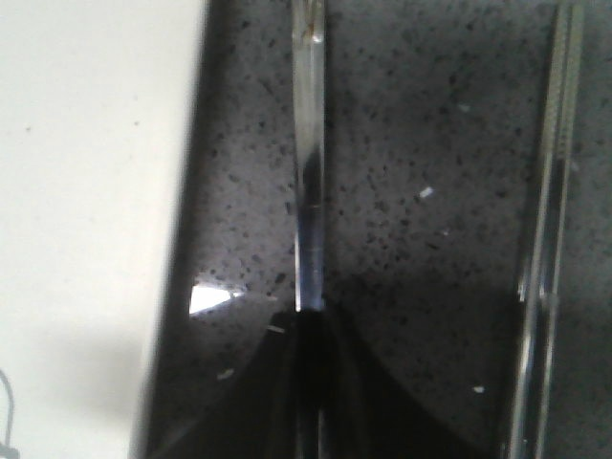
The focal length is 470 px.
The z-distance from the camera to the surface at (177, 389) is 12.7 cm.
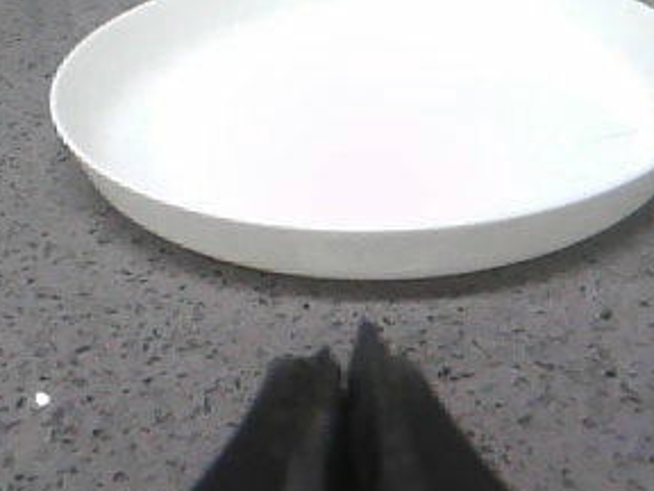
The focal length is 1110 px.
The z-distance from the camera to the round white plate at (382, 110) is 33.9 cm.
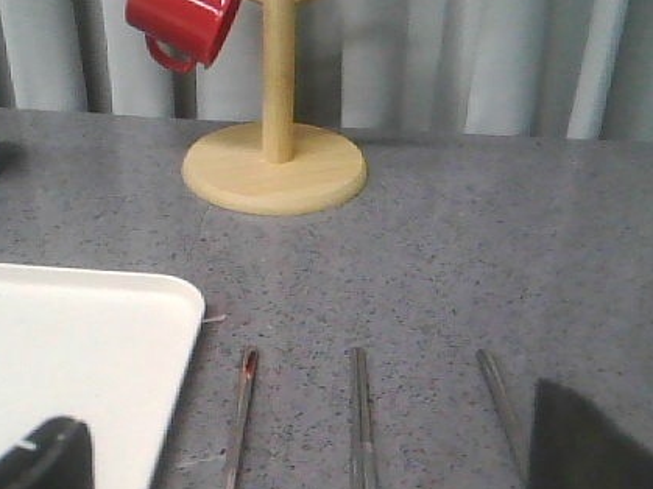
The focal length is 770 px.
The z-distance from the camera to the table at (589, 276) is 51.3 cm.
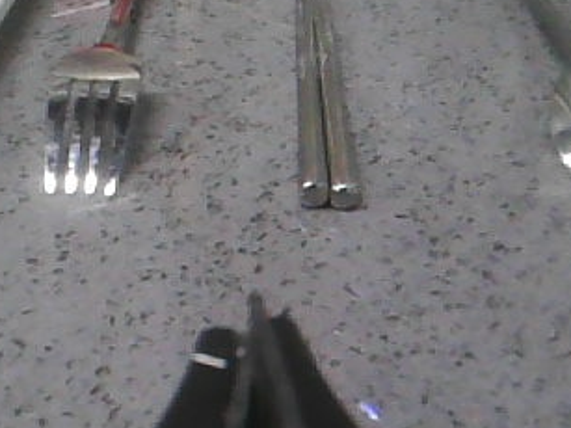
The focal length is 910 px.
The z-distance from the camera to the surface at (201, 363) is 10.4 cm.
